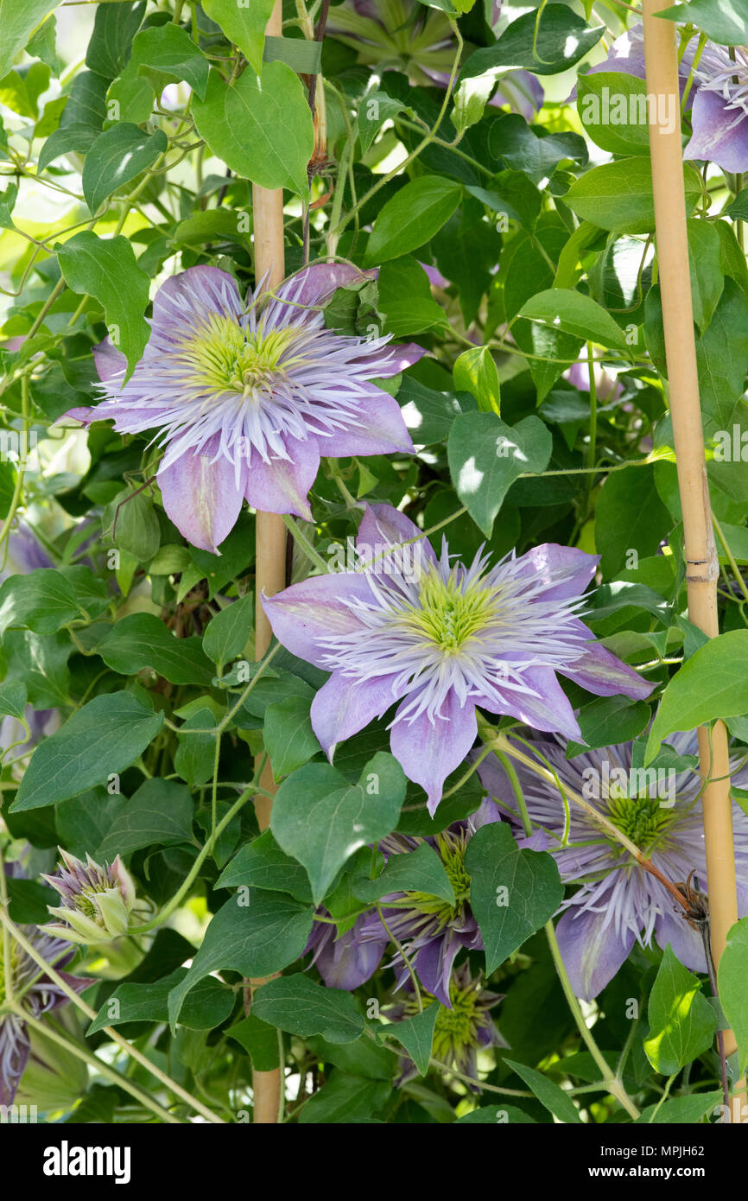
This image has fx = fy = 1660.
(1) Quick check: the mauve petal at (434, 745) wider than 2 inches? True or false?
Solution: False.
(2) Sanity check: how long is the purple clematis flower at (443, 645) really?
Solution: Around 5 inches.
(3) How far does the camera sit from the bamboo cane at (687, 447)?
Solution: Around 23 inches.
